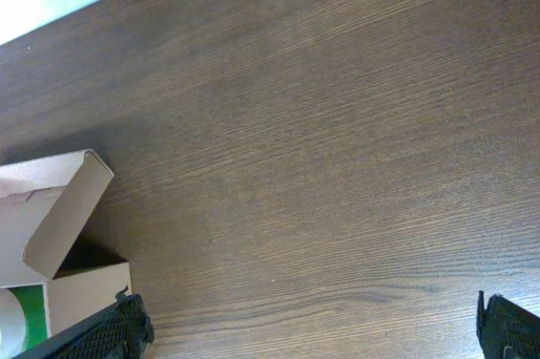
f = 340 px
### How far should the hand move laterally to line up with the pale tape roll?
32.2 cm to the left.

### Still short of the pale tape roll after the jaws advance 10 cm straight ahead?
Yes.

